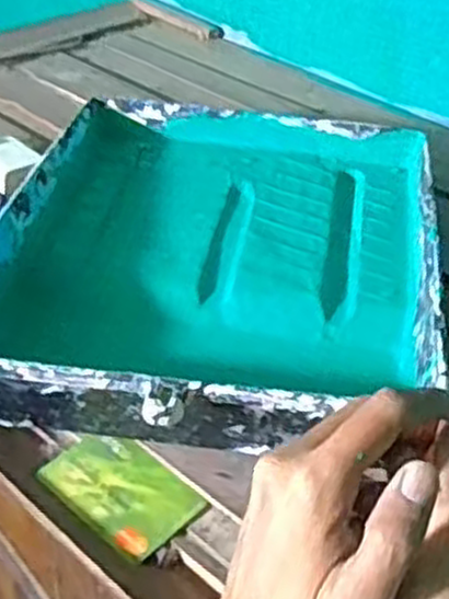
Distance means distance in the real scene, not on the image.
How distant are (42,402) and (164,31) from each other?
0.683m

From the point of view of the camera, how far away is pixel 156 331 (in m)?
0.550

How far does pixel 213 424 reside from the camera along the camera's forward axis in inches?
18.40

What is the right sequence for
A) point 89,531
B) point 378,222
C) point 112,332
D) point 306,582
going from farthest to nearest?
point 378,222 → point 112,332 → point 89,531 → point 306,582

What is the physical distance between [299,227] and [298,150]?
94 millimetres

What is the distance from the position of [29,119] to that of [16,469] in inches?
18.19

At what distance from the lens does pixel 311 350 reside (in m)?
0.546

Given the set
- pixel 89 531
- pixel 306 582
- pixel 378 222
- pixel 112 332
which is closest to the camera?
pixel 306 582

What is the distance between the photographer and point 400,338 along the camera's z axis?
0.548 metres

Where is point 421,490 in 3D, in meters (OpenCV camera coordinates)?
(0.067, 0.065, 0.286)

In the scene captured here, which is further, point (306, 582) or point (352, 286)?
point (352, 286)

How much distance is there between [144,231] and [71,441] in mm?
174

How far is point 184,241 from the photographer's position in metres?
0.610

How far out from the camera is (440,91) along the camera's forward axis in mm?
854

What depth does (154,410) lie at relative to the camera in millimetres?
429

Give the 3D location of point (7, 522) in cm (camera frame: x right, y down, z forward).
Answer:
(-17.4, 17.9, 69.6)

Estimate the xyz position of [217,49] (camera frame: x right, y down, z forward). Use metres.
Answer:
(-0.009, -0.304, 1.006)

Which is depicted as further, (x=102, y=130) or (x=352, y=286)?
(x=102, y=130)

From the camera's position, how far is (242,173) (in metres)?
0.676

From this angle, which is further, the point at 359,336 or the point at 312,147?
the point at 312,147

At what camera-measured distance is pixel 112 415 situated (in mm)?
476

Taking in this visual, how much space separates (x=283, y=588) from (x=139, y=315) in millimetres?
273

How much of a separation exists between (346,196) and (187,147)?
5.50 inches
